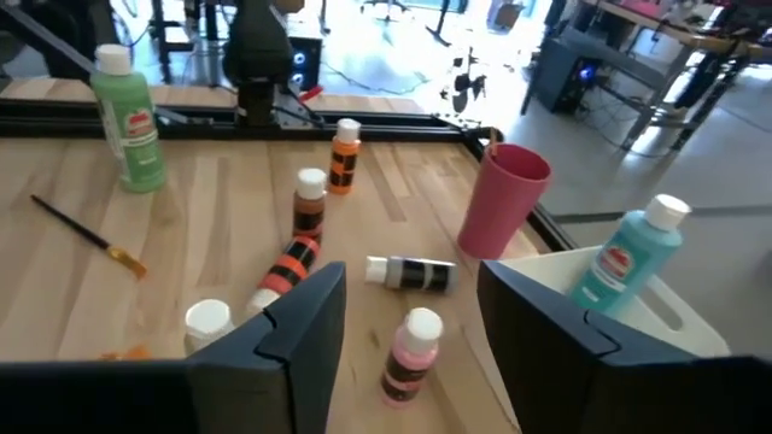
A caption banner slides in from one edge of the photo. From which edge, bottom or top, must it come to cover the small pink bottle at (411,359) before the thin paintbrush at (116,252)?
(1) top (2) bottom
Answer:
2
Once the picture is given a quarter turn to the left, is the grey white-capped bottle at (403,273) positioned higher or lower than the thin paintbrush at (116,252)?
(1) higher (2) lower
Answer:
1
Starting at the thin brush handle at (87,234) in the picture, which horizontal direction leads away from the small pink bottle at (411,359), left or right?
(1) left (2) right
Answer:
1
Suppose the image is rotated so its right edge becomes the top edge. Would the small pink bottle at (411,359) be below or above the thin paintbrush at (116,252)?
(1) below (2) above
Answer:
2
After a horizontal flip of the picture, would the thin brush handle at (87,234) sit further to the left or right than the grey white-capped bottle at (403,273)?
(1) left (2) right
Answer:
2
